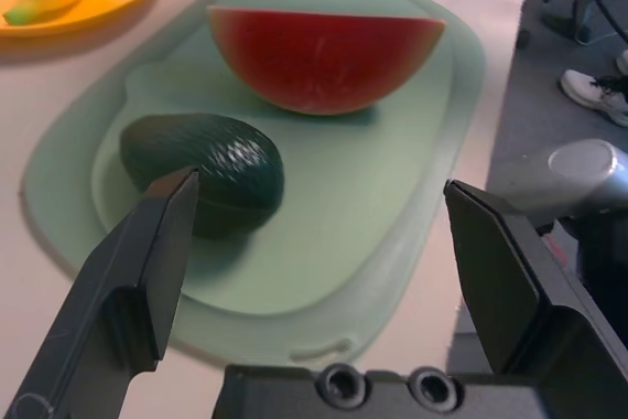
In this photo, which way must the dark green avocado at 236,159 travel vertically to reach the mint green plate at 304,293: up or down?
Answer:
Down.
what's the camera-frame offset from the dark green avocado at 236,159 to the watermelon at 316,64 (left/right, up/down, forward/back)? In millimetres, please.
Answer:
Right 38 mm / up 51 mm / forward 41 mm.
